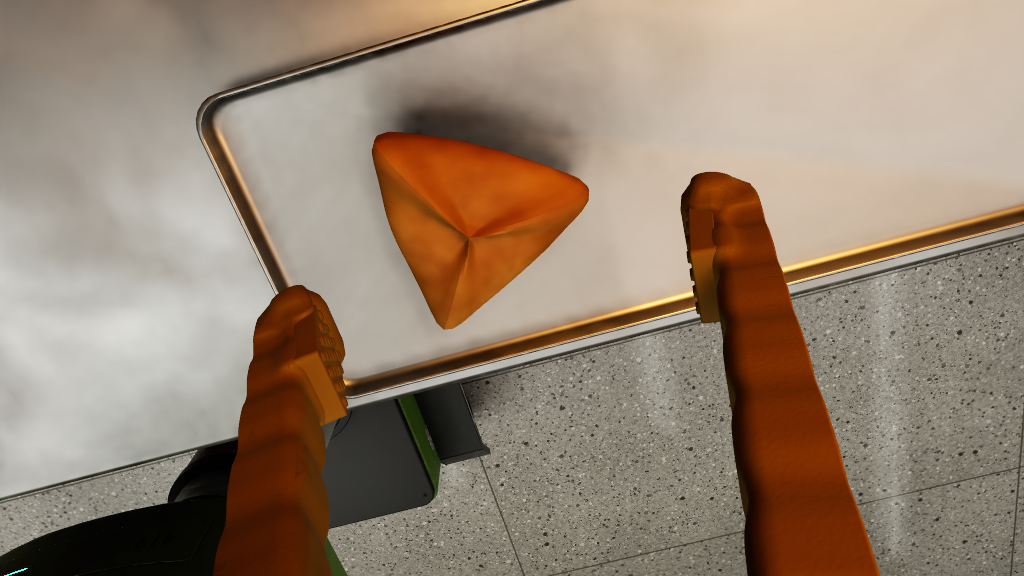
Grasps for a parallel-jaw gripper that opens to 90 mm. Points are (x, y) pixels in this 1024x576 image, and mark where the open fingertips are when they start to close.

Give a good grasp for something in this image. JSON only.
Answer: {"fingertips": [[430, 102], [502, 305]]}

